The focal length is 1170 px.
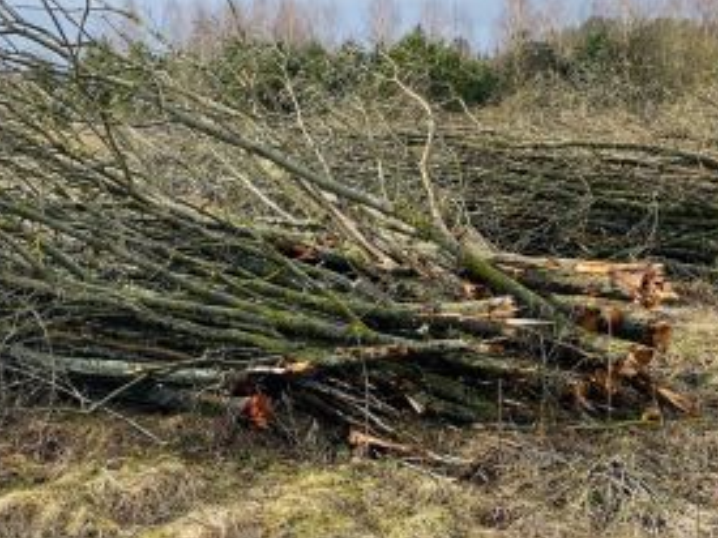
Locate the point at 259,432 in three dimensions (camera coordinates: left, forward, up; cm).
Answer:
(40, 464, -65)

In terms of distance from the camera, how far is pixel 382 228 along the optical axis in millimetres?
5534

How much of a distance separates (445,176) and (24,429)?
3822 mm

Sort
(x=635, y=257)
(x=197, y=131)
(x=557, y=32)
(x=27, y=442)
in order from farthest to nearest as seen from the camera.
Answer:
(x=557, y=32)
(x=635, y=257)
(x=197, y=131)
(x=27, y=442)

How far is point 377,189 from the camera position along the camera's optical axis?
21.2 ft

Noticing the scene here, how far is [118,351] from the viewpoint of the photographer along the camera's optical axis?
4.93m

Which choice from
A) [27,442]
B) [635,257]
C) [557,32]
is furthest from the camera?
[557,32]

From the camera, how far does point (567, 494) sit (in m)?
4.07

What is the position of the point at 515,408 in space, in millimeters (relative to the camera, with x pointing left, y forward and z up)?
(-616, 4830, -560)

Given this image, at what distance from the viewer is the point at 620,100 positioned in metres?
12.4

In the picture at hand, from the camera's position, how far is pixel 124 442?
14.9 ft

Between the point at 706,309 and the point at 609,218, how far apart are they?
1.20 metres

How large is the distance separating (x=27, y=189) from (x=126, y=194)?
19.5 inches

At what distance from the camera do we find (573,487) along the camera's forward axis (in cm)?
411

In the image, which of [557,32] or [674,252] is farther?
[557,32]

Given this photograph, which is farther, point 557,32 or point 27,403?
point 557,32

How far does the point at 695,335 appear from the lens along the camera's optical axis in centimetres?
627

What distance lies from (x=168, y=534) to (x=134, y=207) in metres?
1.93

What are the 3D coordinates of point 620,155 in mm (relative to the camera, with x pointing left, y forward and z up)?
(-1902, 9008, 840)

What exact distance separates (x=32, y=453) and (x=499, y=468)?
176 centimetres

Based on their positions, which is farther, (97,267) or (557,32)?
(557,32)

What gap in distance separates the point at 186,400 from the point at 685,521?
197 cm

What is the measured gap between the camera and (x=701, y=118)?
1197 cm
